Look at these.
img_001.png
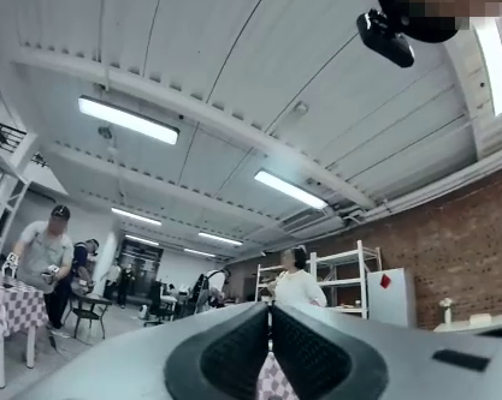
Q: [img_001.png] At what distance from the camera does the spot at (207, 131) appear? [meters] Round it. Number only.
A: 2.2
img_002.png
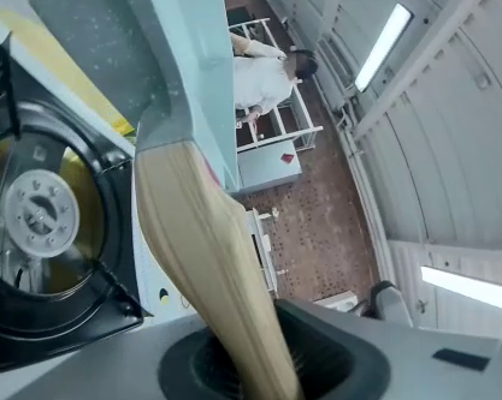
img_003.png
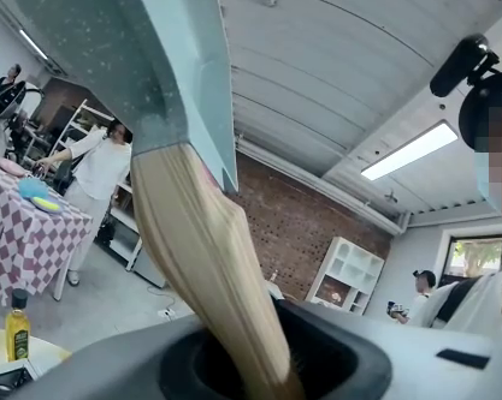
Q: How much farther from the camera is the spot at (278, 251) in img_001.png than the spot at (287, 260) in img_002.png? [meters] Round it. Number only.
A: 2.0
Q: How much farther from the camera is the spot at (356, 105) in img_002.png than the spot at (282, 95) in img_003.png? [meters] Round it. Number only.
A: 0.5
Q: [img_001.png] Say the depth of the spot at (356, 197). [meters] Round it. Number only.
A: 2.6
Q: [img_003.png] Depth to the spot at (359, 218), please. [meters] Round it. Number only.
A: 2.7
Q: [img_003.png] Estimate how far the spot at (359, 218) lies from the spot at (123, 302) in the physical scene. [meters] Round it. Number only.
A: 3.5
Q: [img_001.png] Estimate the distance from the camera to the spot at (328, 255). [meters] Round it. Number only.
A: 3.3
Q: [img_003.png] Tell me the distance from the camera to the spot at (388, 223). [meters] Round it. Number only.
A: 2.5
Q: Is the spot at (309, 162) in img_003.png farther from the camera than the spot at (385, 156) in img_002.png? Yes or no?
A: yes
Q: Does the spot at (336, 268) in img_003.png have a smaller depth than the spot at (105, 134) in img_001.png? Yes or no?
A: no
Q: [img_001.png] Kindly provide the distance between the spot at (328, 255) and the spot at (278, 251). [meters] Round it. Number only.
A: 1.6
